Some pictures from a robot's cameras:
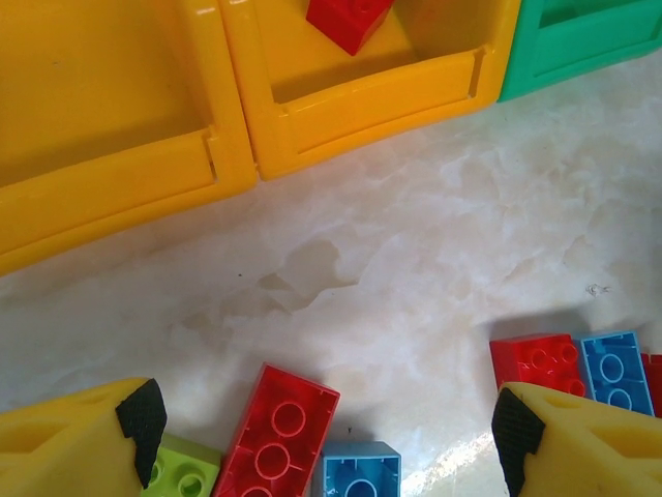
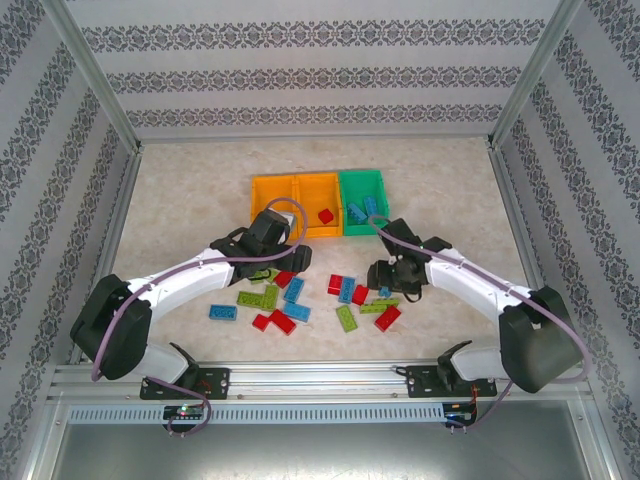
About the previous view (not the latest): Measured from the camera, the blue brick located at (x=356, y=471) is 16.1 centimeters away.
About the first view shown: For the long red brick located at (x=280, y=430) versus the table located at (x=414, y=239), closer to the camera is the long red brick.
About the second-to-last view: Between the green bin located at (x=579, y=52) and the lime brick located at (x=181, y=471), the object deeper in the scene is the green bin.
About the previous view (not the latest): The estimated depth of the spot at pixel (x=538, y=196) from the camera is 22.4 centimeters.
